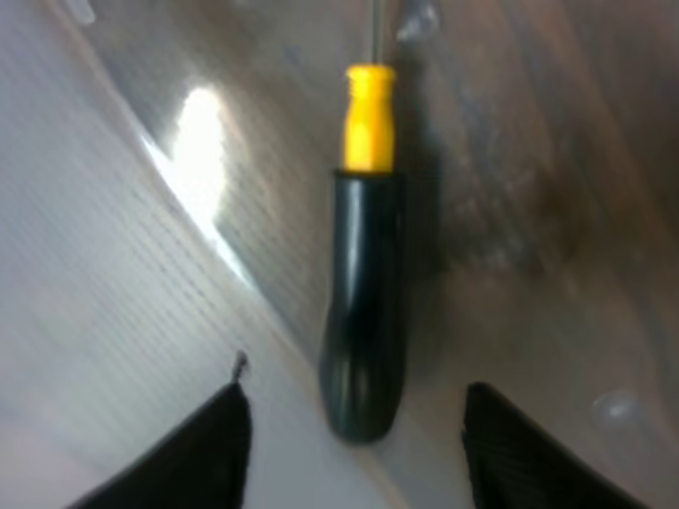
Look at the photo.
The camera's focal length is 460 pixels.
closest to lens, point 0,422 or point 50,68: Point 50,68
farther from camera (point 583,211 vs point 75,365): Point 75,365
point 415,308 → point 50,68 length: 125 millimeters
